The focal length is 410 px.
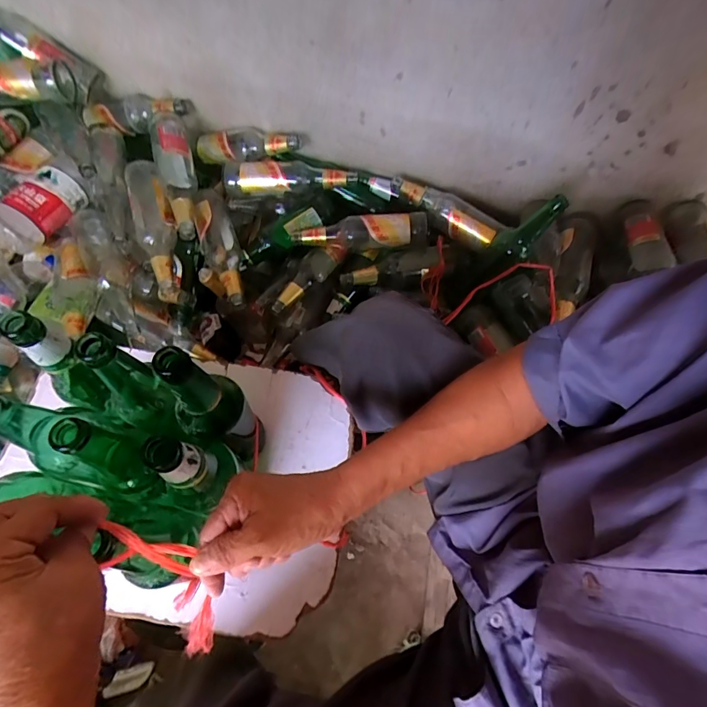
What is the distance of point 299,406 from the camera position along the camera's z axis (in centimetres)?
58.6

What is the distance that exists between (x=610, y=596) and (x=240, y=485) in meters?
0.259

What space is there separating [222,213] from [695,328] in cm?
73.8

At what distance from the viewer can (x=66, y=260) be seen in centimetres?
75.1

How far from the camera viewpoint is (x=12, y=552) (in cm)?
21.1

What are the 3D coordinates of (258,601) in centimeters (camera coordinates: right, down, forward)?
(-11.2, 29.2, 48.8)

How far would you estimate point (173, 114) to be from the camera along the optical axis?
77.0 centimetres

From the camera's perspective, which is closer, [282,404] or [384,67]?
[282,404]

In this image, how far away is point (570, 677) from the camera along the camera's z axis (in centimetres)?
27.8

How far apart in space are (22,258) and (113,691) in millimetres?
771

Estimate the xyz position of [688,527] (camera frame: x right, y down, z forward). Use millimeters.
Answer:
(162, 84, 200)

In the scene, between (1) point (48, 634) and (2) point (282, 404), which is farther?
(2) point (282, 404)

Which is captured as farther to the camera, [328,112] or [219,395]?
[328,112]

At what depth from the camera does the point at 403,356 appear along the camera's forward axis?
0.408 metres

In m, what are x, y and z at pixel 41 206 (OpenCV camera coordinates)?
(-0.561, -0.265, 0.746)

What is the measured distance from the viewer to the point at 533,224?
65.7 centimetres

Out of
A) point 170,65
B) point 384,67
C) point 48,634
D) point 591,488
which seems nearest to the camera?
point 48,634

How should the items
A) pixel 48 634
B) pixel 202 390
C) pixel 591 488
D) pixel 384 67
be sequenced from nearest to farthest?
pixel 48 634 → pixel 591 488 → pixel 202 390 → pixel 384 67

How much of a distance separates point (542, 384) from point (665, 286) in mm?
113

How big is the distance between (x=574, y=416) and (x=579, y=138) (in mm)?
582

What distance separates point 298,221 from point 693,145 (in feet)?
2.163

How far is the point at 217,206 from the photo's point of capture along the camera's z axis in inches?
30.62

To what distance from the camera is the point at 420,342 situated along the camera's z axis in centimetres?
41.4
